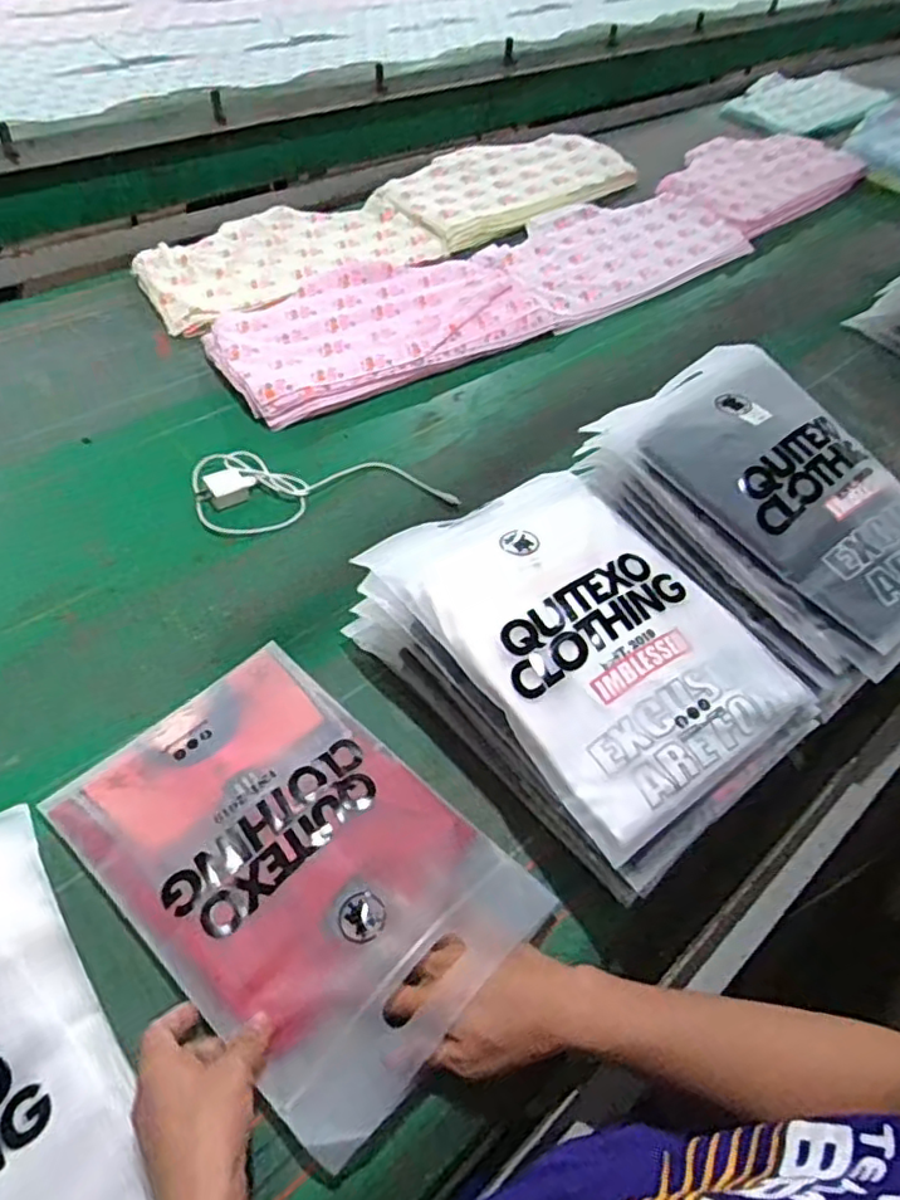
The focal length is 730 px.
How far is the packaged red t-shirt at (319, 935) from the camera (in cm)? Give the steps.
Endpoints: (77, 776), (400, 1103)
Actual span ~ 37.6 cm
Apparent span = sqrt((400 - 77)**2 + (1103 - 776)**2) = 460 px
Depth = focal length * actual span / apparent span = 730 * 37.6 / 460 = 59.7 cm
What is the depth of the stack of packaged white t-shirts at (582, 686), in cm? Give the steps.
Endpoints: (411, 527), (717, 819)
Actual span ~ 38.3 cm
Apparent span = sqrt((717 - 411)**2 + (819 - 527)**2) = 423 px
Depth = focal length * actual span / apparent span = 730 * 38.3 / 423 = 66.1 cm
